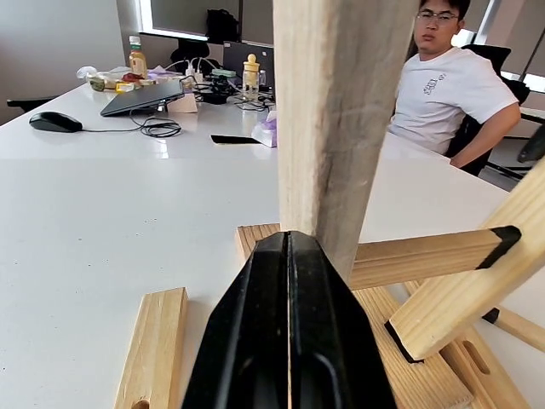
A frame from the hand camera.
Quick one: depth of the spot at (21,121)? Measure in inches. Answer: 24.2
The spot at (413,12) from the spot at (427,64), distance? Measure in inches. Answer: 52.5
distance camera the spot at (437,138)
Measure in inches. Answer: 46.5
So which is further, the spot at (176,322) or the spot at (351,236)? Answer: spot at (176,322)
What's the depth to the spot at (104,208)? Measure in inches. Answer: 14.2
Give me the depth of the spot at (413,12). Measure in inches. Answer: 2.8
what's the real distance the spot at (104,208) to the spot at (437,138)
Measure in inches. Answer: 51.4
